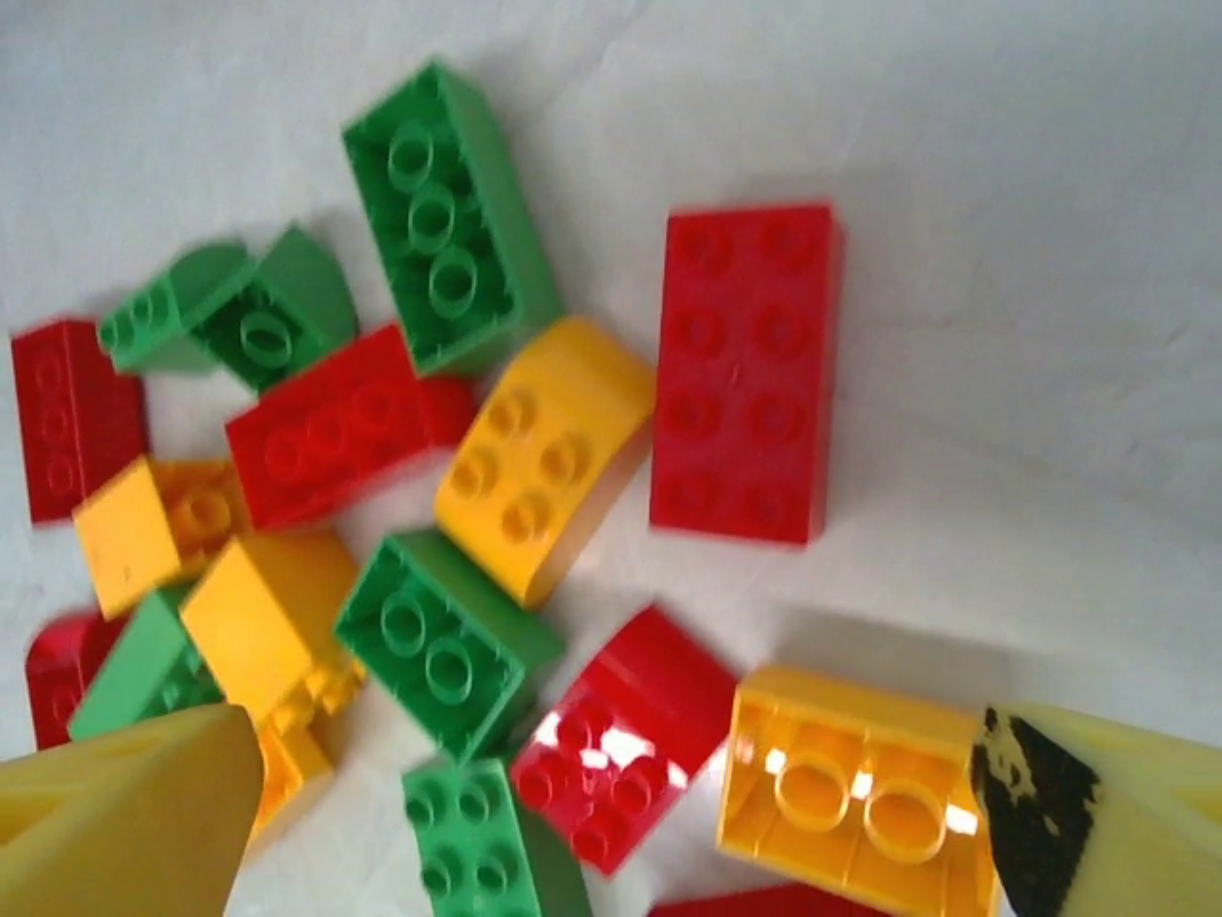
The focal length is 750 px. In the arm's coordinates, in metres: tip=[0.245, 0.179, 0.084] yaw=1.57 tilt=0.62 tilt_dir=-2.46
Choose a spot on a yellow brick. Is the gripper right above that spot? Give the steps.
Yellow brick: at (860, 784)
Spot straight below the gripper: (758, 626)
Error right in the picture ≈ 0.022 m
Error up in the picture ≈ -0.023 m
Picture right, in the arm's axes = (cos(yaw), sin(yaw)) = (cos(1.57), sin(1.57)) = (0.001, 1.000)
Picture up, in the arm's axes = (-sin(yaw), cos(yaw)) = (-1.000, 0.001)
Move = error right * picture right + error up * picture up = 0.022 * (0.001, 1.000) + (-0.023) * (-1.000, 0.001) = (0.023, 0.022) m
New position = tip + move = (0.245, 0.179) + (0.023, 0.022) = (0.268, 0.201) m
Distance to move = sqrt(0.023^2 + 0.022^2) = 0.032 m
Lined up (within 0.02 m)? 0.032 >= 0.02, so no
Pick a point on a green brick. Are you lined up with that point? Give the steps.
Green brick: at (443, 640)
Spot straight below the gripper: (758, 626)
Error right in the picture ≈ -0.068 m
Error up in the picture ≈ -0.004 m
Picture right, in the arm's axes = (cos(yaw), sin(yaw)) = (cos(1.57), sin(1.57)) = (0.001, 1.000)
Picture up, in the arm's axes = (-sin(yaw), cos(yaw)) = (-1.000, 0.001)
Move = error right * picture right + error up * picture up = -0.068 * (0.001, 1.000) + (-0.004) * (-1.000, 0.001) = (0.004, -0.068) m
New position = tip + move = (0.245, 0.179) + (0.004, -0.068) = (0.249, 0.111) m
Distance to move = sqrt(0.004^2 + (-0.068)^2) = 0.068 m
Lined up (within 0.02 m)? 0.068 >= 0.02, so no
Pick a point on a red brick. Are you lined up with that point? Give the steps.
Red brick: at (631, 734)
Spot straight below the gripper: (758, 626)
Error right in the picture ≈ -0.024 m
Error up in the picture ≈ -0.021 m
Picture right, in the arm's axes = (cos(yaw), sin(yaw)) = (cos(1.57), sin(1.57)) = (0.001, 1.000)
Picture up, in the arm's axes = (-sin(yaw), cos(yaw)) = (-1.000, 0.001)
Move = error right * picture right + error up * picture up = -0.024 * (0.001, 1.000) + (-0.021) * (-1.000, 0.001) = (0.021, -0.024) m
New position = tip + move = (0.245, 0.179) + (0.021, -0.024) = (0.266, 0.155) m
Distance to move = sqrt(0.021^2 + (-0.024)^2) = 0.032 m
Lined up (within 0.02 m)? 0.032 >= 0.02, so no
